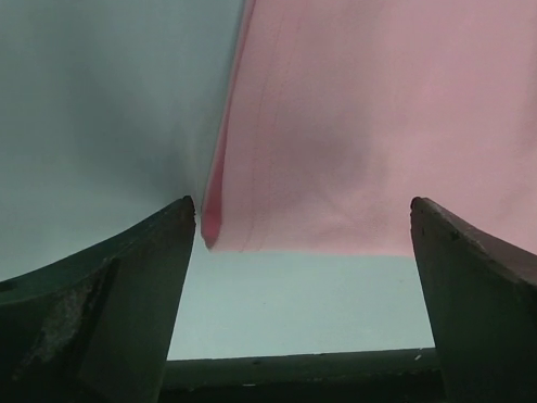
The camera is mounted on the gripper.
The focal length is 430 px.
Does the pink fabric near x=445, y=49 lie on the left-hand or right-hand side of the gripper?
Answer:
Right.
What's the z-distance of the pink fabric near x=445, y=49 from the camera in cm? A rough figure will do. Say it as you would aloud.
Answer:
Sixteen centimetres.
